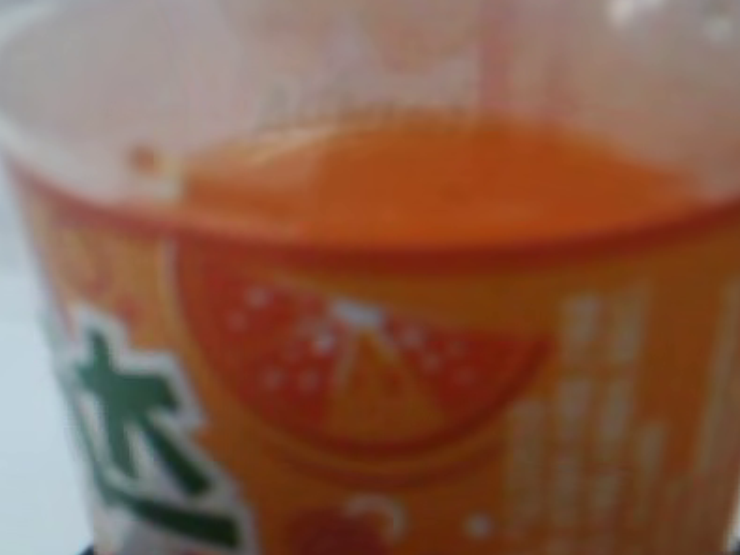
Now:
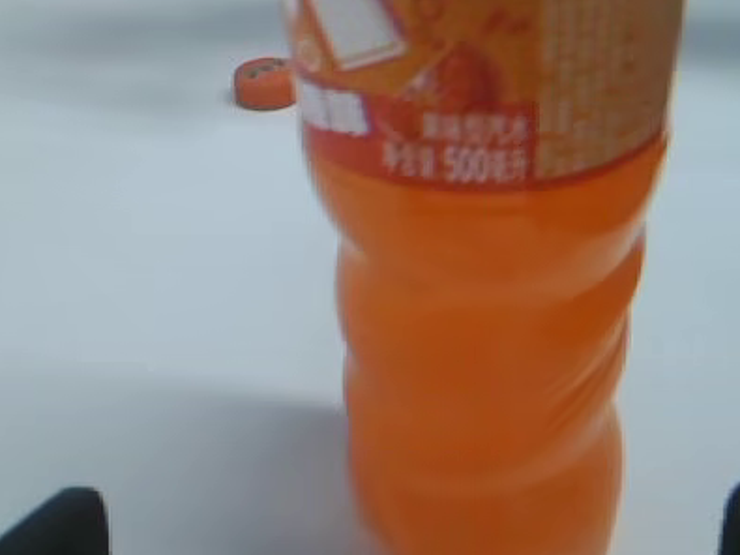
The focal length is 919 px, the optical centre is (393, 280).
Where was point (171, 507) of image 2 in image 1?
out of view
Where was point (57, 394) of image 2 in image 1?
out of view
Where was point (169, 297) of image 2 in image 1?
out of view
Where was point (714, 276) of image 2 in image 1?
out of view
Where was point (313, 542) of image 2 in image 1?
out of view
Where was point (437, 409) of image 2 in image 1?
out of view
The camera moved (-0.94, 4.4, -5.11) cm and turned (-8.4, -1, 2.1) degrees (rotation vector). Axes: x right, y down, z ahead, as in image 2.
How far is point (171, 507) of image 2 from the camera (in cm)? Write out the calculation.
Match in image 1: out of view, so can't triangulate
Depth by eye ≈ 22.7 cm
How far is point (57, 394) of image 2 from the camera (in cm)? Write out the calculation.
Match in image 1: out of view, so can't triangulate
Depth by eye ≈ 26.0 cm
